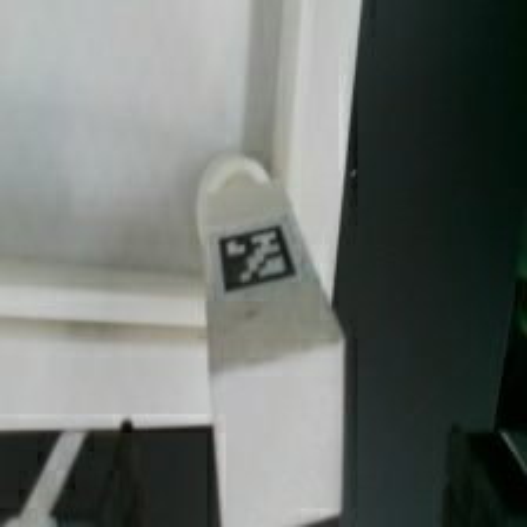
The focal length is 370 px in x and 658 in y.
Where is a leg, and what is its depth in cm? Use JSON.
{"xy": [255, 295], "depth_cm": 9.7}
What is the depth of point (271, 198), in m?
0.13
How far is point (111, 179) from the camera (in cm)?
16.1
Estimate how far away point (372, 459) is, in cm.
22.8
